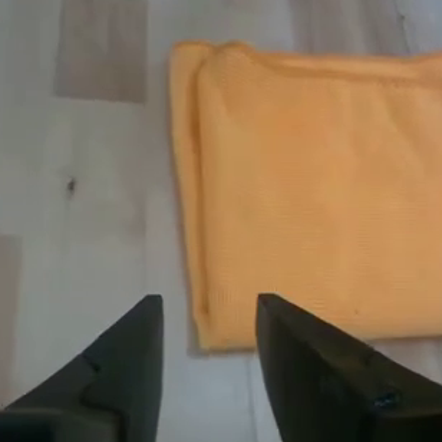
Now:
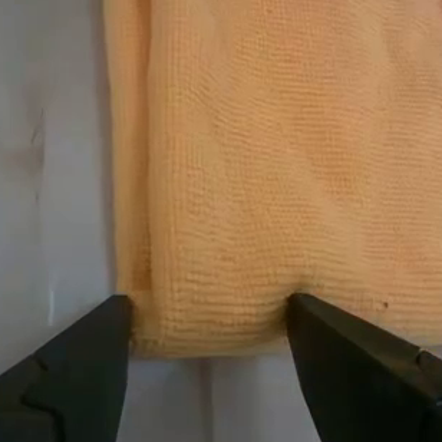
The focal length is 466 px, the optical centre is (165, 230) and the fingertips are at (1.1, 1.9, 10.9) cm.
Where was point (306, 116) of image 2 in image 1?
[301, 197]
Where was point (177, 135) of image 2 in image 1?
[217, 215]
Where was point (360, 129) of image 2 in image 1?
[338, 202]
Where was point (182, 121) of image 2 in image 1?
[221, 206]
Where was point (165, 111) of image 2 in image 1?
[211, 201]
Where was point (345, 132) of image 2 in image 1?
[327, 205]
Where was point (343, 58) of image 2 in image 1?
[324, 159]
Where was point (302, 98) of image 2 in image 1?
[297, 186]
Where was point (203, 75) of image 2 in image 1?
[232, 178]
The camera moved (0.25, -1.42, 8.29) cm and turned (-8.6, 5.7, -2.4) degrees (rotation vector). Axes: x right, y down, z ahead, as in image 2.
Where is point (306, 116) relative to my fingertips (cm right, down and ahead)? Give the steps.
Same point in image 1: (301, 197)
Lens distortion: small
With the camera's turn undone = (301, 197) rotated by (8.6, -5.7, 2.4) degrees = (257, 132)
Shift in x = 257 - 306 = -49 px
Pixels from centre = 257 - 165 = 92 px
Depth = (focal length * move right - pixels from centre * move ahead) / shift = (466 * 0.25 - 92 * 8.29) / (-49) = (116.5 - 762.68) / (-49) = -646.18 / (-49) = 13.2 cm
Right of the camera = (x - centre x) * depth / focal length = (306 - 165) * 13.2 / 466 = 4.0 cm
Down from the camera = (y - centre y) * depth / focal length = (116 - 230) * 13.2 / 466 = -3.2 cm
From the fingertips = (right, down, depth) - fingertips = (4.0, -3.2, 13.2) - (1.1, 1.9, 10.9) = (2.9, -5.1, 2.3) cm
Is that point where the fingertips would close? no
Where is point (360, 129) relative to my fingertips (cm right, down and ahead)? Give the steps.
Same point in image 1: (338, 202)
Lens distortion: small
With the camera's turn undone = (338, 202) rotated by (8.6, -5.7, 2.4) degrees = (292, 139)
Shift in x = 292 - 360 = -68 px
Pixels from centre = 292 - 165 = 127 px
Depth = (focal length * move right - pixels from centre * move ahead) / shift = (466 * 0.25 - 127 * 8.29) / (-68) = (116.5 - 1052.83) / (-68) = -936.33 / (-68) = 13.8 cm
Right of the camera = (x - centre x) * depth / focal length = (360 - 165) * 13.8 / 466 = 5.8 cm
Down from the camera = (y - centre y) * depth / focal length = (129 - 230) * 13.8 / 466 = -3.0 cm
From the fingertips = (right, down, depth) - fingertips = (5.8, -3.0, 13.8) - (1.1, 1.9, 10.9) = (4.7, -4.9, 2.9) cm
Is that point where the fingertips would close? no
